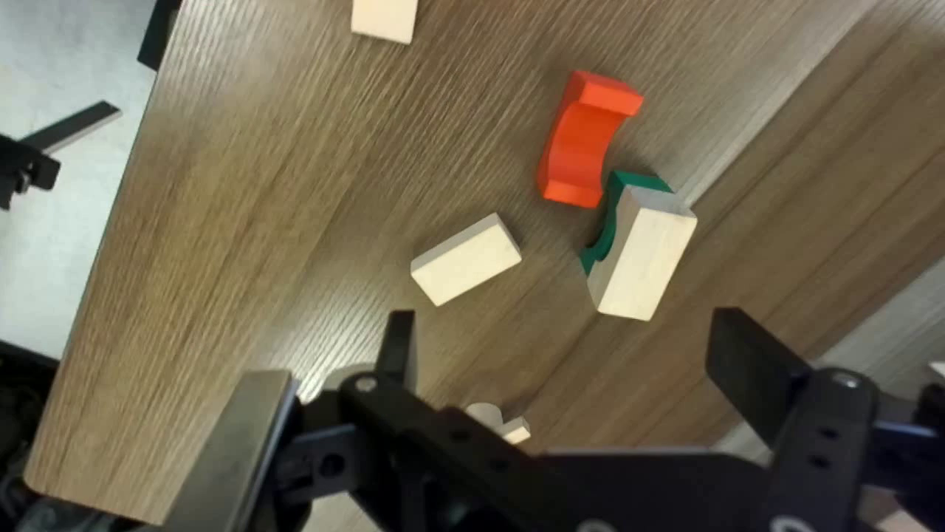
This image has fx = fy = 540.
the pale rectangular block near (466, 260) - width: 3 cm
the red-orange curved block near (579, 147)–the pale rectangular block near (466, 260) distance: 9 cm
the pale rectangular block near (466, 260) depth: 31 cm
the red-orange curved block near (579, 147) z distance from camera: 28 cm
